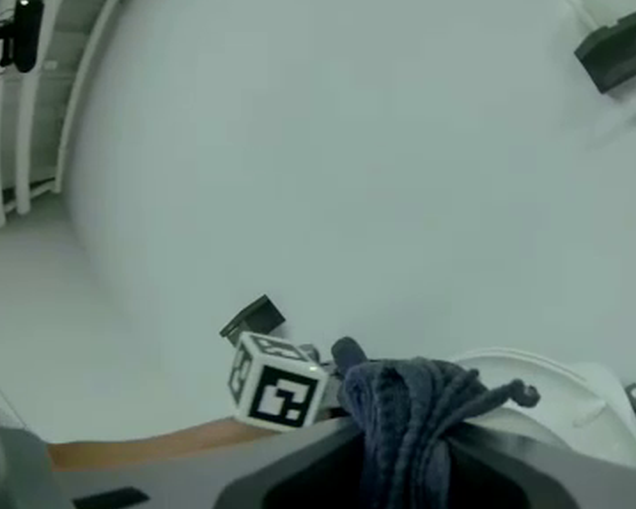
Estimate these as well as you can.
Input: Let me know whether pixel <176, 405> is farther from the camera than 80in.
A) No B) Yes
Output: A
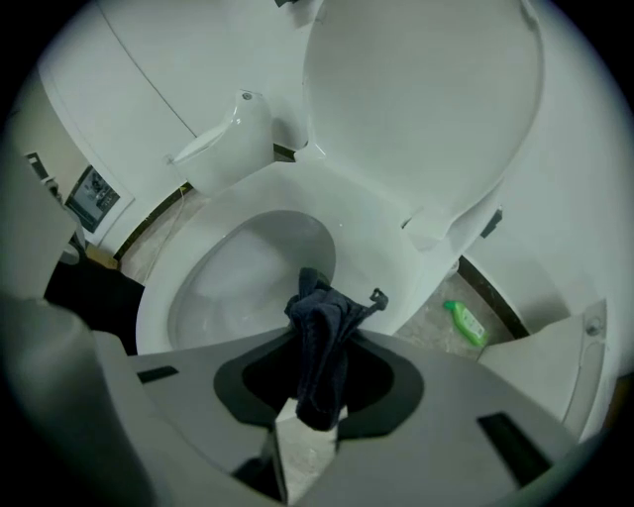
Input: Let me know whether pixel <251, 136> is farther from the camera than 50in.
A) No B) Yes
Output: A
